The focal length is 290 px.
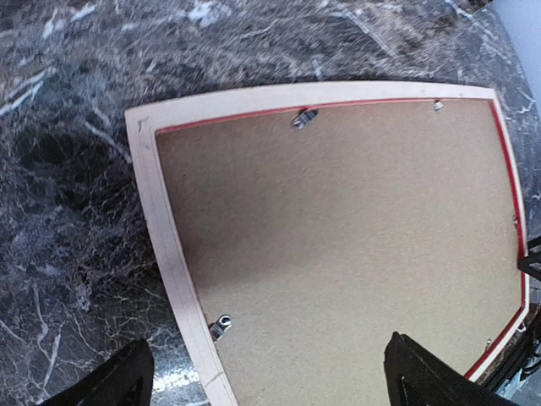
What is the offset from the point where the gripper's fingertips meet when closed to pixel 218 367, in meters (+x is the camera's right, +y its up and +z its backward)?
(-0.030, -0.045, -0.064)

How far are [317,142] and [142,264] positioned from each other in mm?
141

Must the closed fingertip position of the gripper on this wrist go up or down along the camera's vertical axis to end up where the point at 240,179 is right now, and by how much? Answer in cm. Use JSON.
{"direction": "up", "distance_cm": 6.9}

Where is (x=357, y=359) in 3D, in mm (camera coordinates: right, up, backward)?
(75, -123, -198)

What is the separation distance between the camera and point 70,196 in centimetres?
14.5

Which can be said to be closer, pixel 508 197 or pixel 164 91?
pixel 164 91

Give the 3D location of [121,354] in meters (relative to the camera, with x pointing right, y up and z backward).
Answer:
(-0.046, -0.048, -0.077)

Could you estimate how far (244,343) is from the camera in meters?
0.171

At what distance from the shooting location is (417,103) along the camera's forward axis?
238 millimetres

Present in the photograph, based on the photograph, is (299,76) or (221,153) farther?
(299,76)

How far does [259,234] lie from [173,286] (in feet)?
0.203

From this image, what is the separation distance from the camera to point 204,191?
6.81 inches

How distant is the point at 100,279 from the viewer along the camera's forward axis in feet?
0.483

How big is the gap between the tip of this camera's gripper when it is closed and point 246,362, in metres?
0.093

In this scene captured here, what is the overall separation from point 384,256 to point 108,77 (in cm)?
23.5

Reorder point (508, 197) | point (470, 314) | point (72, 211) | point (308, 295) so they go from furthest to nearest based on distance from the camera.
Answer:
point (508, 197) → point (470, 314) → point (308, 295) → point (72, 211)

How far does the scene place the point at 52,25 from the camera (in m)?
0.144

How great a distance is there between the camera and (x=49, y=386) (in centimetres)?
12.5

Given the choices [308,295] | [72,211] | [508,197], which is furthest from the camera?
[508,197]

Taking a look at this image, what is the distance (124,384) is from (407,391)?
0.092 m

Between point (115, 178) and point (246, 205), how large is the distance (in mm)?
83

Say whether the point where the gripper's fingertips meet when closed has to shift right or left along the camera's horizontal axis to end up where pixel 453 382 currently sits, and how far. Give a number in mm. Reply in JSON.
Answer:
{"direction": "right", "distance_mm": 48}

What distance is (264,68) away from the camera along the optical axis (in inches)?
7.66

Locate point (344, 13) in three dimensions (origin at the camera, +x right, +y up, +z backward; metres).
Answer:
(0.078, 0.183, -0.230)

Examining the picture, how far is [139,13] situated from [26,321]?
22.2cm

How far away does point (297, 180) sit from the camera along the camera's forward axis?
0.194 meters

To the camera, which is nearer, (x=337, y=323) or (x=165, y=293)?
(x=165, y=293)
